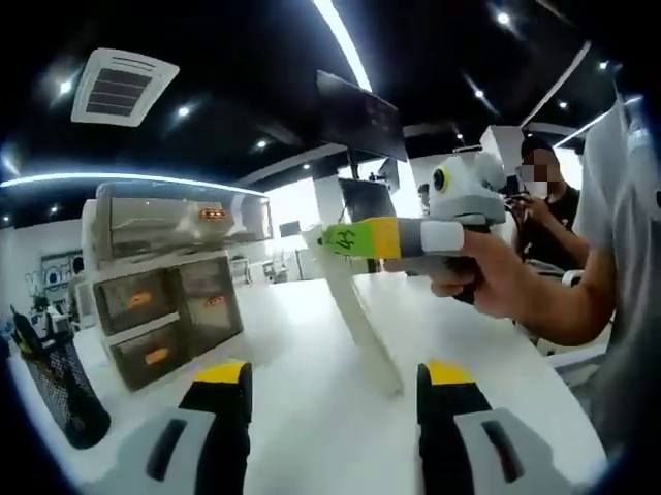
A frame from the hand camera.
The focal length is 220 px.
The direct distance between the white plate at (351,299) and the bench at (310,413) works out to 10.0 cm.
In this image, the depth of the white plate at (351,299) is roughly 14.0 cm.
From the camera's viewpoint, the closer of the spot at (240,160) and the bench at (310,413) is the bench at (310,413).
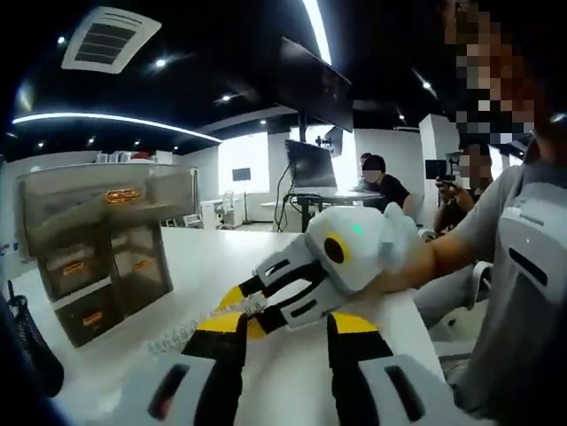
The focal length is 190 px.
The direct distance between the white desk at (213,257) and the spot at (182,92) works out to 351.0 cm.
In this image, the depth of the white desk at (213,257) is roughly 47.2 cm.
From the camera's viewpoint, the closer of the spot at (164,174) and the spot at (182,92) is the spot at (164,174).
